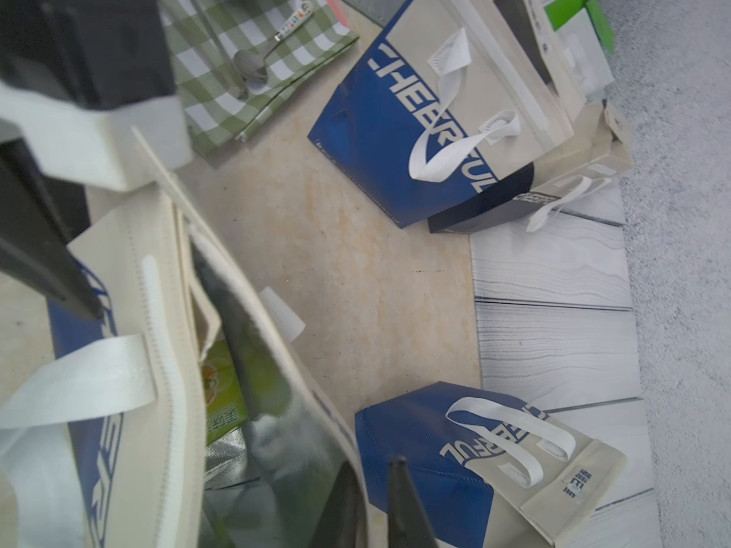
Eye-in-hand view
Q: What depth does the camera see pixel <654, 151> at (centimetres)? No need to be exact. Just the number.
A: 42
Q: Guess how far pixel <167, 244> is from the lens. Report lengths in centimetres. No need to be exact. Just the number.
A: 10
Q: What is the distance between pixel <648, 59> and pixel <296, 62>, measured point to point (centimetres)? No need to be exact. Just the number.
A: 48
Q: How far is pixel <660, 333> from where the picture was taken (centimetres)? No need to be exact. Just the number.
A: 41
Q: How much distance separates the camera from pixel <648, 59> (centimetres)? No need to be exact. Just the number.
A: 43
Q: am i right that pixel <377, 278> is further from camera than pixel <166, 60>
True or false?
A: True
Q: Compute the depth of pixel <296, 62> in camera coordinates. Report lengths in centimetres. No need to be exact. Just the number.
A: 42
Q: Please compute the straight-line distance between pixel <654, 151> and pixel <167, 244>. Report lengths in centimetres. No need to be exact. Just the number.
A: 58
